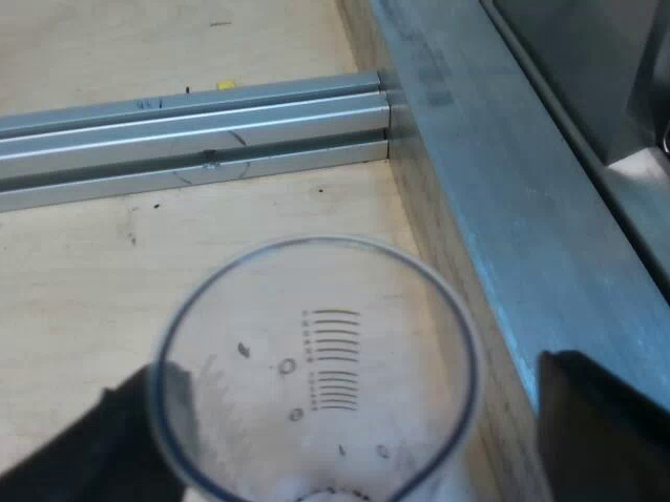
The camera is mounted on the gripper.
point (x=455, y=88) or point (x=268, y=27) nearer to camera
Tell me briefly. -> It's point (x=455, y=88).
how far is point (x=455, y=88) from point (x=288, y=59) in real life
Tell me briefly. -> Straight line: 13.8 centimetres.
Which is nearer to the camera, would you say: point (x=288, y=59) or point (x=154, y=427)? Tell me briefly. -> point (x=154, y=427)
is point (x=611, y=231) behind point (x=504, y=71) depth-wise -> No.
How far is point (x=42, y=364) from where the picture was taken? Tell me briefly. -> Roughly 23.3 centimetres.
